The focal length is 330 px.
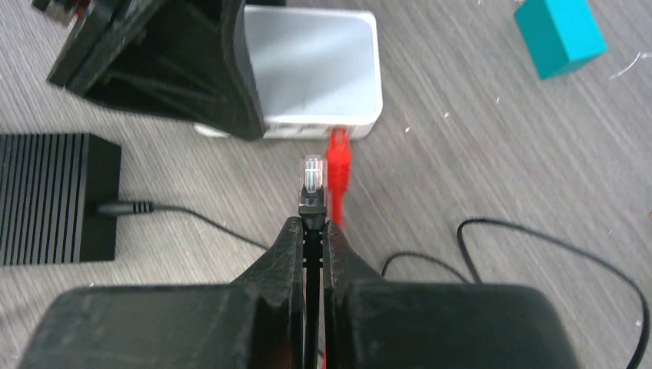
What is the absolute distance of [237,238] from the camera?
18.8cm

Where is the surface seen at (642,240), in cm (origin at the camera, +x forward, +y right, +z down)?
(20.1, 19.6, 3.1)

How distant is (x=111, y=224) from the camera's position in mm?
180

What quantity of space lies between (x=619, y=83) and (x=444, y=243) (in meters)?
0.162

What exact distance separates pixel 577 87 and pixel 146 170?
275 mm

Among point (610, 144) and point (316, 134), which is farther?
point (610, 144)

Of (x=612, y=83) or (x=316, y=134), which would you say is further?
(x=612, y=83)

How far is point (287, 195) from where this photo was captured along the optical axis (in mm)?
193

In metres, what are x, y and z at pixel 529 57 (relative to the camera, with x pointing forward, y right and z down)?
(0.216, 0.136, -0.086)

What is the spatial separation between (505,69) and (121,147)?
0.795 ft

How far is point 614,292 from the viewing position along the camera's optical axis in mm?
195

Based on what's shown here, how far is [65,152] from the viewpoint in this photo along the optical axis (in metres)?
0.164

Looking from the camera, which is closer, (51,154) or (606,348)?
(51,154)

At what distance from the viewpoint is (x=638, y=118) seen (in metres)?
0.213

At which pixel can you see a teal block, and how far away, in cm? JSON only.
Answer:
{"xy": [557, 34], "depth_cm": 19.4}

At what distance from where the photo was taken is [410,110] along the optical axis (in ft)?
0.675

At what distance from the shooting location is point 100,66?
102 millimetres

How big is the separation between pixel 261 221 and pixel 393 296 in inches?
6.37
